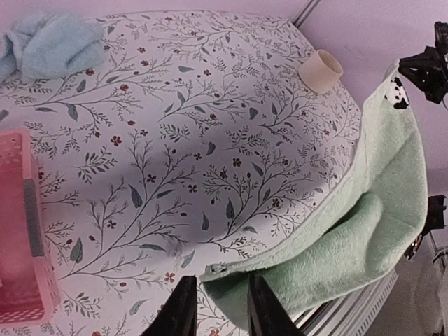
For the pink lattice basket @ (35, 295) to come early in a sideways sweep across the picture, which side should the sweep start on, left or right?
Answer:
left
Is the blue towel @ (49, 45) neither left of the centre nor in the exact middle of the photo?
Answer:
no
